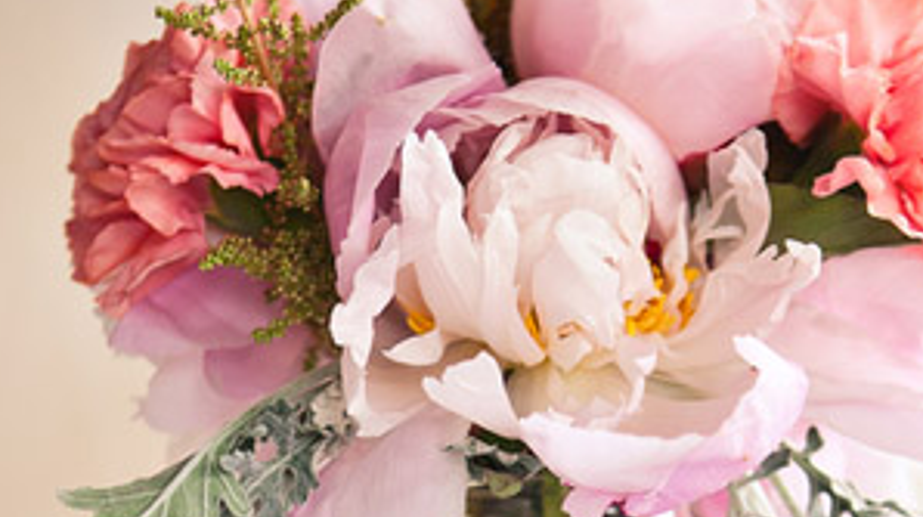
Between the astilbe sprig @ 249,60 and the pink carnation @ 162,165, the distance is 1.1 inches.
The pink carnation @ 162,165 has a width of 2.0 inches.
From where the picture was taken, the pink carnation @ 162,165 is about 26.7 inches away.
